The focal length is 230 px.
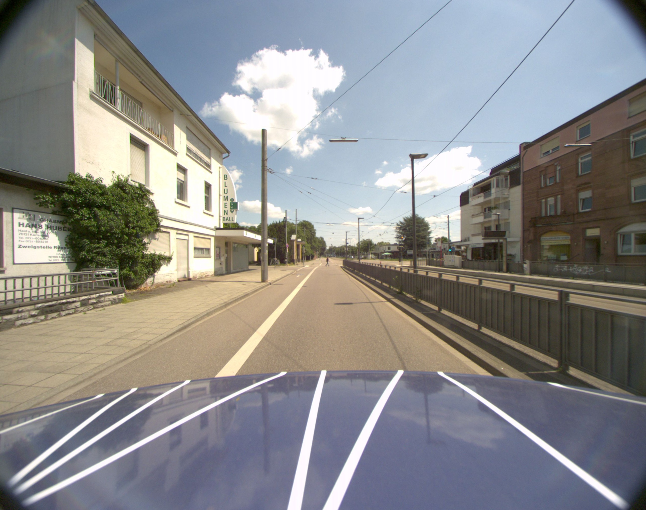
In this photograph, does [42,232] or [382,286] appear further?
[382,286]

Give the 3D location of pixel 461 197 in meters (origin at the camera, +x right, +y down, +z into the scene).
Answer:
(23.74, -10.33, 39.22)

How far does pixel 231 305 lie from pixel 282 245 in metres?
28.2

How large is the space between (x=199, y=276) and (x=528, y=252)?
34.2 meters

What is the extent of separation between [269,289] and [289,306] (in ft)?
14.5

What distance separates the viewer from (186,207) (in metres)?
13.4

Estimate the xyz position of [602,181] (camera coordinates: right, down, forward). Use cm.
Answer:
(2379, -648, 1944)

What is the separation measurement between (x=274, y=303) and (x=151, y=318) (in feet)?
11.8

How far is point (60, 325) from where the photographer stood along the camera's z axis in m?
5.29

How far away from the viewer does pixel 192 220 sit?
13971mm

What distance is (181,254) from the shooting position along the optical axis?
1313cm

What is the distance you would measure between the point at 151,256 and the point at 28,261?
174 inches

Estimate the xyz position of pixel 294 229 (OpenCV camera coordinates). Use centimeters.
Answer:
(-719, -670, 5538)

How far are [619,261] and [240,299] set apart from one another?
28.9 m

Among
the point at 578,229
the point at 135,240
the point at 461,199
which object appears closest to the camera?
the point at 135,240

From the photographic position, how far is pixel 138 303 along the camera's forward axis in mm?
7744

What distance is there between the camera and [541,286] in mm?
12312

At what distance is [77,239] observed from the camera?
747 cm

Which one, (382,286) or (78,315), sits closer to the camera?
(78,315)

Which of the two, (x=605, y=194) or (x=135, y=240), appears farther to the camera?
(x=605, y=194)

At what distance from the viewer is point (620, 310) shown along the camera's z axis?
7479 millimetres

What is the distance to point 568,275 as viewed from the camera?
13056 mm

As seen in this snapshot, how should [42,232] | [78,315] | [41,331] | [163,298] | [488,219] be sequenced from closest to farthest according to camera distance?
[41,331] → [78,315] → [42,232] → [163,298] → [488,219]
